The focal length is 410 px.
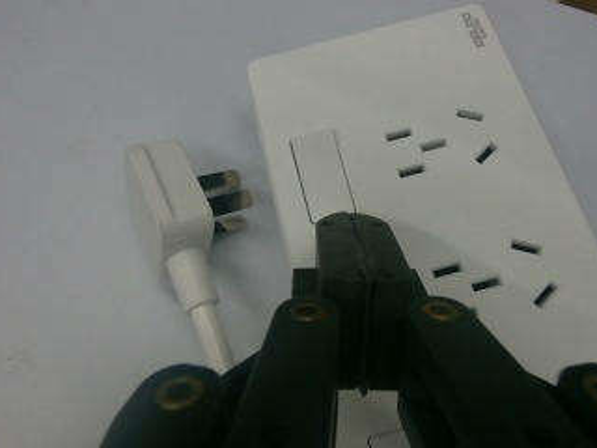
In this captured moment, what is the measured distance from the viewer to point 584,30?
152 millimetres

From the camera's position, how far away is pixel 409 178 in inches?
4.64

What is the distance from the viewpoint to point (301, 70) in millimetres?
135

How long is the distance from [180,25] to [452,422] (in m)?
0.19

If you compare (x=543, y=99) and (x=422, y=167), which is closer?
(x=422, y=167)

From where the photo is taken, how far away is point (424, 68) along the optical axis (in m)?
0.13

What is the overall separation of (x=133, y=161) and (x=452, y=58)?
104 mm

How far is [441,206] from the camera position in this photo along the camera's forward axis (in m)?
0.11

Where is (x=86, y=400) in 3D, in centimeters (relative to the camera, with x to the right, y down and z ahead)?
(-7.0, 5.9, 13.6)

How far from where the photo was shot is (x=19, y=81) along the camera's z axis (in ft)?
0.59

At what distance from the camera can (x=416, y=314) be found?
0.226 ft

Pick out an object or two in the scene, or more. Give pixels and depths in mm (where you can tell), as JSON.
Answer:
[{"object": "white power strip", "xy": [439, 140], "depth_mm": 121}, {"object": "rocker switch", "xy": [319, 172], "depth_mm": 122}, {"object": "cable", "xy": [206, 323]}]

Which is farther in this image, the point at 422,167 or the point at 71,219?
the point at 71,219

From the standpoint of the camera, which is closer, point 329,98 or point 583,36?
point 329,98

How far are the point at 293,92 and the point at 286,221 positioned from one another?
4.4 cm

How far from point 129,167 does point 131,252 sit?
0.04 meters

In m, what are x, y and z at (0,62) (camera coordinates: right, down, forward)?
(-0.133, -0.072, 0.185)

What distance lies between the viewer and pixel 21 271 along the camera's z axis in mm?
152
